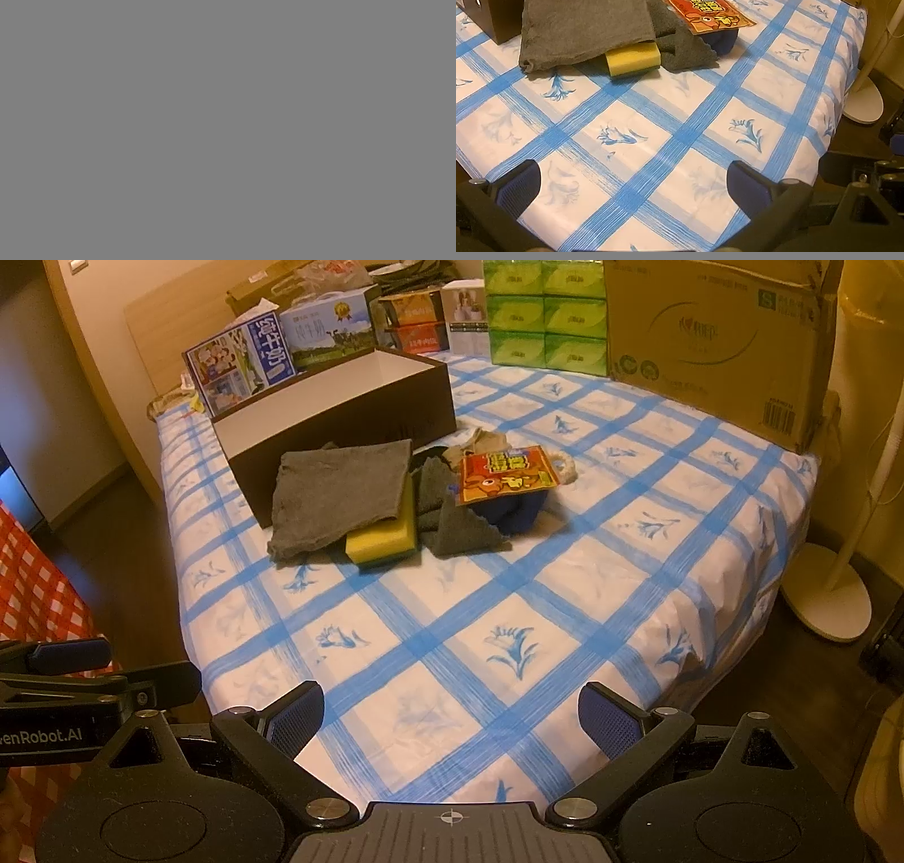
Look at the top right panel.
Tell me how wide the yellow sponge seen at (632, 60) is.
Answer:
4.2 cm
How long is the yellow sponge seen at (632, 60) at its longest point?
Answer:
7.3 cm
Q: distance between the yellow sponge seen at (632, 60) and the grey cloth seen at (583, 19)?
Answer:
9.8 cm
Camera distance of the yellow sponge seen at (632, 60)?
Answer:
42.1 cm
